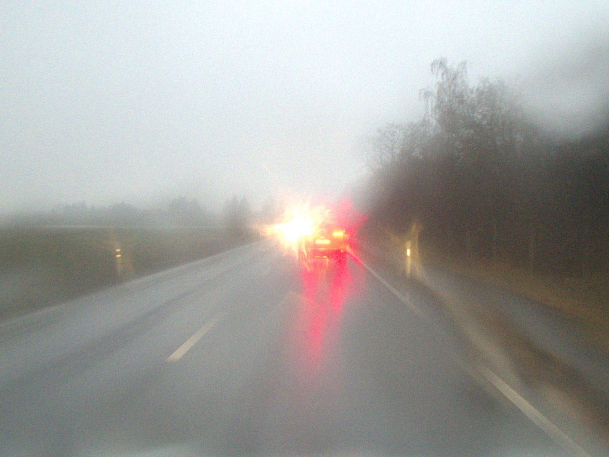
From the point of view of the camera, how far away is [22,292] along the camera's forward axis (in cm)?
1729

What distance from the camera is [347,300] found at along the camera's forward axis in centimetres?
2378

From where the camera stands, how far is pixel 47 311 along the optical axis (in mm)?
12933

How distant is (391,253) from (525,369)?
12.7 meters

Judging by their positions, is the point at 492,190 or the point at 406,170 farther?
the point at 406,170

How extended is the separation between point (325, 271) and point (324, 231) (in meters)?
1.37

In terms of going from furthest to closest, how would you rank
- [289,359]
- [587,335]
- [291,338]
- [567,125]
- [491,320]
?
[567,125] > [491,320] > [587,335] > [291,338] > [289,359]

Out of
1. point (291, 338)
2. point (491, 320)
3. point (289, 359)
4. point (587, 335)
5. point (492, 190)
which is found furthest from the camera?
point (492, 190)

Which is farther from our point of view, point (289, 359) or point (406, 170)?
point (406, 170)

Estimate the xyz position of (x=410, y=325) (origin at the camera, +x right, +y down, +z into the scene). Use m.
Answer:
(3.20, 2.77, 20.26)

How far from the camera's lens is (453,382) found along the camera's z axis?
665 cm

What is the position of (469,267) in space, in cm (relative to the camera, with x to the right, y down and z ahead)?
(665, 150, 2706)

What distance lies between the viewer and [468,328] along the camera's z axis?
1035cm

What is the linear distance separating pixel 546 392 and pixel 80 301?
1065 centimetres

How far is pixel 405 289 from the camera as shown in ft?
56.1

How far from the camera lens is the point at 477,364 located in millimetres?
7719

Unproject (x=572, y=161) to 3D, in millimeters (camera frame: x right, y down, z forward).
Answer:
(7545, -1814, 18828)

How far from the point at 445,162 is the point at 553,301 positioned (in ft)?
54.7

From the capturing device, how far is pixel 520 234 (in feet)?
89.4

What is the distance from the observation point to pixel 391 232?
20437mm

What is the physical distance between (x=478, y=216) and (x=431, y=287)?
1334 centimetres

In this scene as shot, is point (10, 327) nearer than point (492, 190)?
Yes

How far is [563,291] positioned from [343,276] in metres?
8.94
